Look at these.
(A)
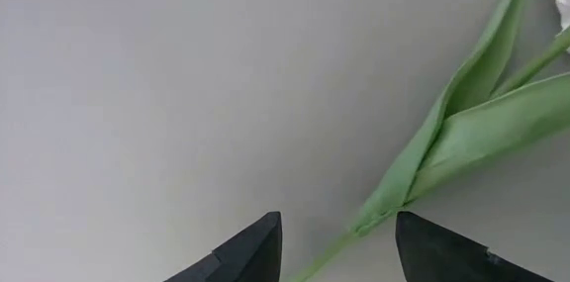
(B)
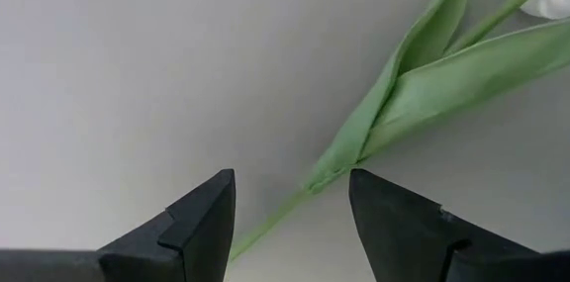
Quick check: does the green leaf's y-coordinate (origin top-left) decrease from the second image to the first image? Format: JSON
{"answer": "no"}
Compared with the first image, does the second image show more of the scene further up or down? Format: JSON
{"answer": "down"}
